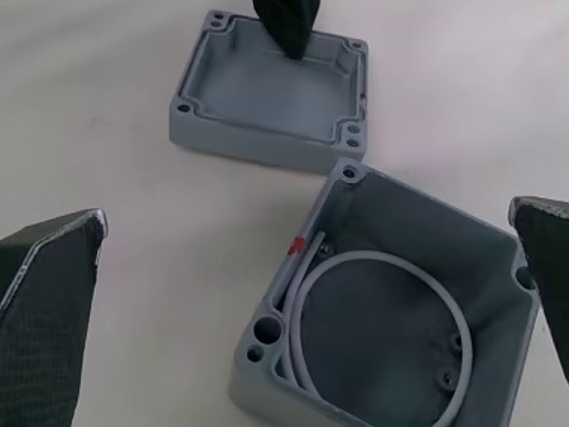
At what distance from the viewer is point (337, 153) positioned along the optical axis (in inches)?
8.77

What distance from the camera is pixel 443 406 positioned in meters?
0.183

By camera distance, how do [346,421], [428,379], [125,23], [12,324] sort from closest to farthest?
1. [12,324]
2. [346,421]
3. [428,379]
4. [125,23]

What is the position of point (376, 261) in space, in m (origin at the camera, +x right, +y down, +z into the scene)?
(0.031, 0.016, 0.200)

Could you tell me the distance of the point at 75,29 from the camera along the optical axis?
24.8 cm

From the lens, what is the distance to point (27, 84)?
0.754 ft

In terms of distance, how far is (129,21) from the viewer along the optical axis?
25.5 centimetres

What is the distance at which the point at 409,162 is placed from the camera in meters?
0.241

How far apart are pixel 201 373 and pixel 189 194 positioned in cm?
6.7

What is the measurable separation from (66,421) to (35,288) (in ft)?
0.074

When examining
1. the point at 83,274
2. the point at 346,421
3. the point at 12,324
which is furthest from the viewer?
the point at 346,421

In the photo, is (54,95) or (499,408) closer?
(499,408)

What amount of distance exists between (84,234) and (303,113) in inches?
6.13

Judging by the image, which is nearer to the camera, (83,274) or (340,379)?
(83,274)

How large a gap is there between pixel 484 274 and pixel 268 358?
79mm

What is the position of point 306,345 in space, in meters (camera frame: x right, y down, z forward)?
(0.007, 0.041, 0.186)

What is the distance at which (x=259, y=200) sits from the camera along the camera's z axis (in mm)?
222

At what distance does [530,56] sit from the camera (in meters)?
0.286

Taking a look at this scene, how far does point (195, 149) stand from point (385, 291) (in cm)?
9.0

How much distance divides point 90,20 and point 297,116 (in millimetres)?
103

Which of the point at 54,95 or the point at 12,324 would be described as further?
the point at 54,95

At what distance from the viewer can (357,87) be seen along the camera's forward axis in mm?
239

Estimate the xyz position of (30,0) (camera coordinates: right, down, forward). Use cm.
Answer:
(-11.3, -9.5, 25.1)
